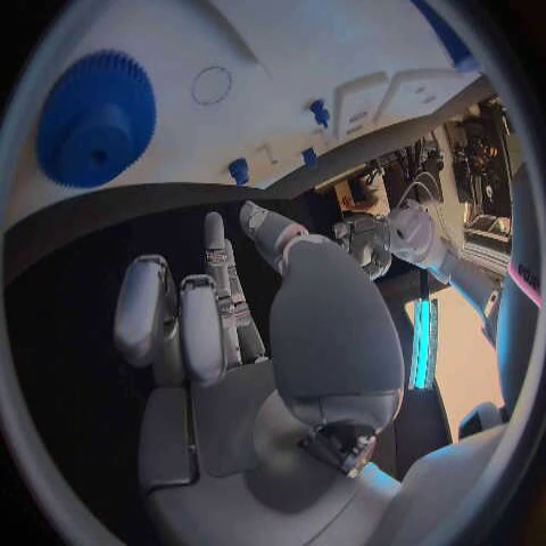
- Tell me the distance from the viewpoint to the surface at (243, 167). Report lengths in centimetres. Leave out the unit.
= 16.0
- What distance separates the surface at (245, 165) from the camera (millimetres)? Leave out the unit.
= 161
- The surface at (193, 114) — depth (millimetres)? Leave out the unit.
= 71
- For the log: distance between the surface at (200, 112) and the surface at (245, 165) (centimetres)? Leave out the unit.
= 9.2
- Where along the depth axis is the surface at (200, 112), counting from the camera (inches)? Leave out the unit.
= 2.9
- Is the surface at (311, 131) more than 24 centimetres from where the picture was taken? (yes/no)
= no
